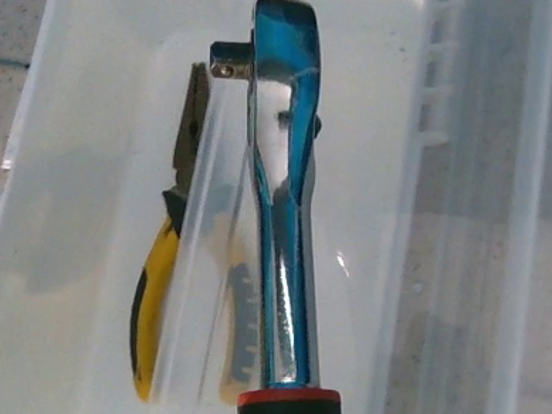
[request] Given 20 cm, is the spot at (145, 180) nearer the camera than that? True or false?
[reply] False
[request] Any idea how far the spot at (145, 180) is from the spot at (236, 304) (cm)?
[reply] 7.9 cm
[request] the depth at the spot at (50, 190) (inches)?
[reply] 9.5 in
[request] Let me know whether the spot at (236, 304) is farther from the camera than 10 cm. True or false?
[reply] True
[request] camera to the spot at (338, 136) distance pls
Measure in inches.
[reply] 10.2 in
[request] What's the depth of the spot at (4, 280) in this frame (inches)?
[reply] 8.8 in
